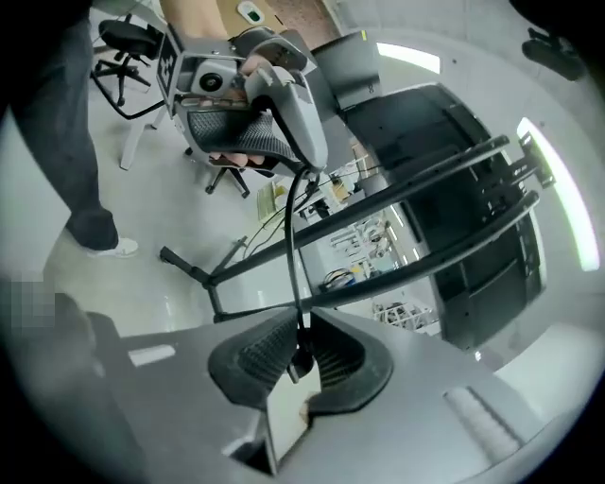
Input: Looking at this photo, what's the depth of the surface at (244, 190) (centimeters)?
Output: Around 127.5 cm.
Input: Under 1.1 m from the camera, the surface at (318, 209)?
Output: no
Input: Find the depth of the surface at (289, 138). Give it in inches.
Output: Roughly 4.0 in from the viewpoint.
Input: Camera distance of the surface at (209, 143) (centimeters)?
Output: Roughly 8.6 cm.
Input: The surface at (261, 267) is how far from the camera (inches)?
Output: Somewhere near 44.5 in.
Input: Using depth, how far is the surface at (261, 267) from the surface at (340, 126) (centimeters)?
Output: Looks like 111.4 cm.
